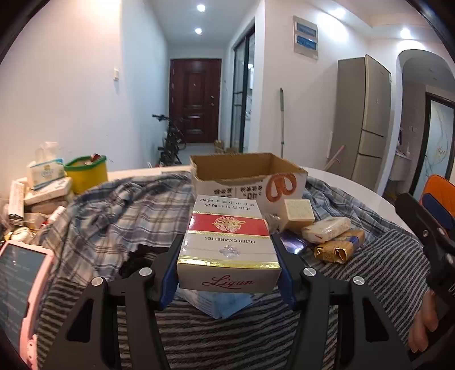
Of the two, the pale blue packet and the Liqun cigarette carton, the farther is the pale blue packet.
To fit around the Liqun cigarette carton, the fingers should spread 5 cm.
The distance from the camera to the striped cloth is 11 cm.
